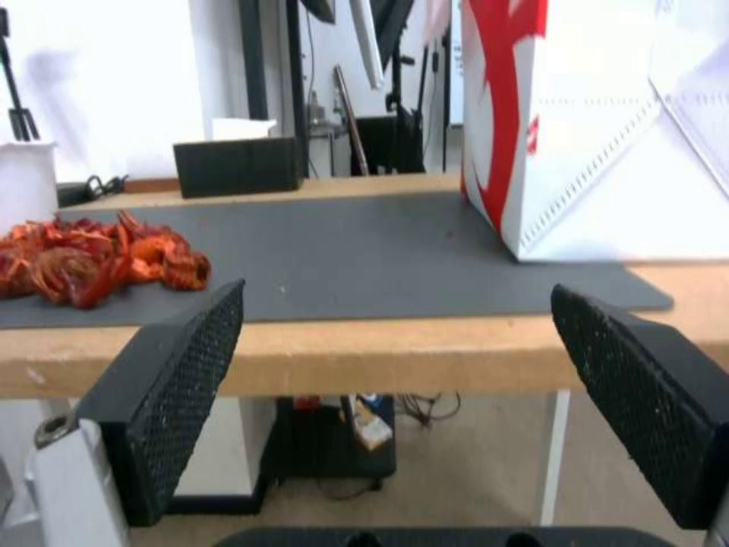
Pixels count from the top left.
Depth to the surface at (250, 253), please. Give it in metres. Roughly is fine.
0.37 metres
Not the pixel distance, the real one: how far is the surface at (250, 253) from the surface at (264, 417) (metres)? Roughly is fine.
1.00 metres
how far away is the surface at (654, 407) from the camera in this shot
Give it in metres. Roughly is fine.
0.08 metres
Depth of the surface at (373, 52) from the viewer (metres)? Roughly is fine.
1.21 metres
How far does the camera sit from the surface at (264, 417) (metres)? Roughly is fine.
1.27 metres
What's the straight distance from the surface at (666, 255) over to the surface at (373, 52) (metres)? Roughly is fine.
1.10 metres
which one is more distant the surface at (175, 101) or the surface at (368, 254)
The surface at (175, 101)
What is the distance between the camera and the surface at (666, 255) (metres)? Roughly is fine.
0.28 metres
